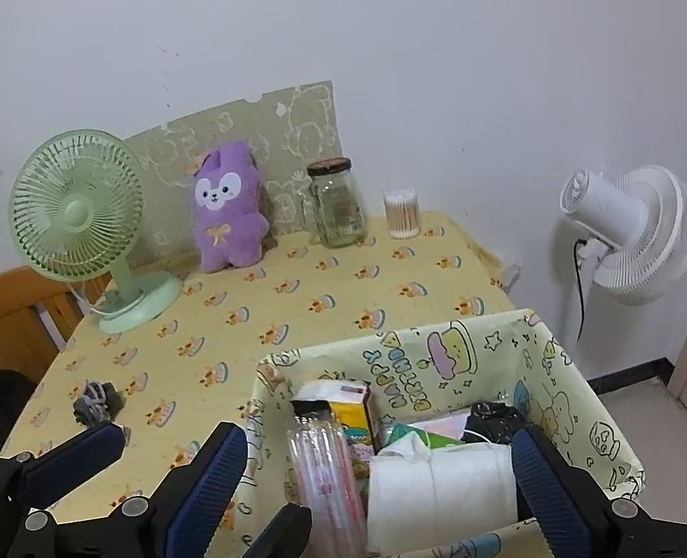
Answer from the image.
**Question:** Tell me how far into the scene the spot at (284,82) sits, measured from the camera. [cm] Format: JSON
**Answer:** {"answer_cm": 61.6}

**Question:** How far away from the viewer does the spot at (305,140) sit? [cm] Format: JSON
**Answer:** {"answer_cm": 66.9}

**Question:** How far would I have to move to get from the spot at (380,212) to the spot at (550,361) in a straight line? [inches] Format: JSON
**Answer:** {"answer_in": 22.1}

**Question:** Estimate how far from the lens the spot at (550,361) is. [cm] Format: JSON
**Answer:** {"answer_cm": 20.9}

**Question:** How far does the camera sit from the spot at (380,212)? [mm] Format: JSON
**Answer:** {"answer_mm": 738}

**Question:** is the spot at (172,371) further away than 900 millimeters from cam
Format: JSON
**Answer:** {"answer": false}

